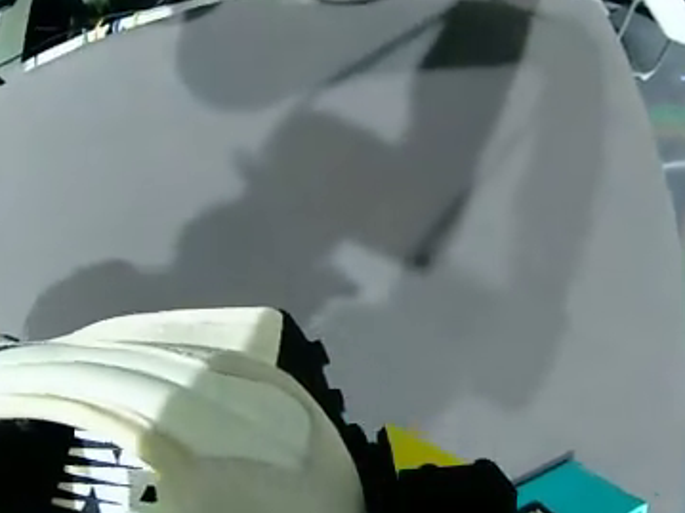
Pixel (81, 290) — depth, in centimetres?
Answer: 34.5 cm.
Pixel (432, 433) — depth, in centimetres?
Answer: 37.9 cm.
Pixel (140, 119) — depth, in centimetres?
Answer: 36.3 cm.
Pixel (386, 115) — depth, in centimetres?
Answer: 39.4 cm.
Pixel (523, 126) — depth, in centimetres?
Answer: 41.5 cm.
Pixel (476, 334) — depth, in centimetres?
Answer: 39.2 cm.
